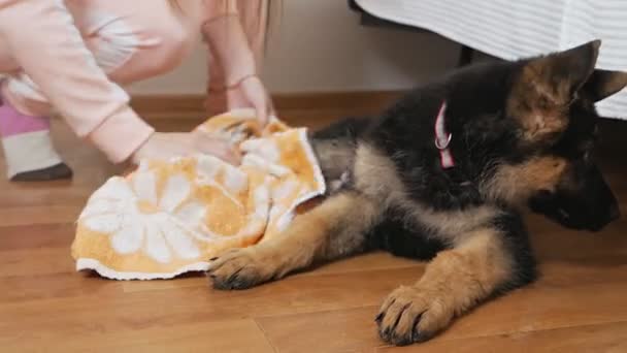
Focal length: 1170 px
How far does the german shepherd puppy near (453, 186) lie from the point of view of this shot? ~1.58 m
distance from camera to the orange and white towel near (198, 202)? ~1.62 m
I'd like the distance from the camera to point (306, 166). ~1.79 m
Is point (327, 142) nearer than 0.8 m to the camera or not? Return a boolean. false
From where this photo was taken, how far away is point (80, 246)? ~1.50 m
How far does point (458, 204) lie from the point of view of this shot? ~1.58 m
